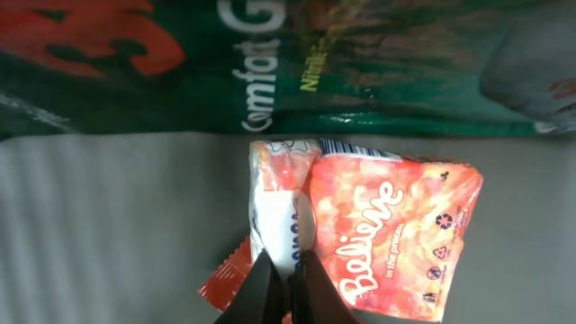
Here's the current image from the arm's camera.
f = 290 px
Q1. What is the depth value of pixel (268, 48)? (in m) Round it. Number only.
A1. 0.05

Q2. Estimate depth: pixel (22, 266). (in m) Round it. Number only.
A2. 0.11

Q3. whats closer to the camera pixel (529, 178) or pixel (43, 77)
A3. pixel (43, 77)

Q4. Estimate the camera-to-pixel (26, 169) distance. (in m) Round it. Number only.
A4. 0.10

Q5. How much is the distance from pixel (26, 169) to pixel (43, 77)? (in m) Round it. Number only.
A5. 0.06

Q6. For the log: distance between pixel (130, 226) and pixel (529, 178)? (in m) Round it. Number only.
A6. 0.16

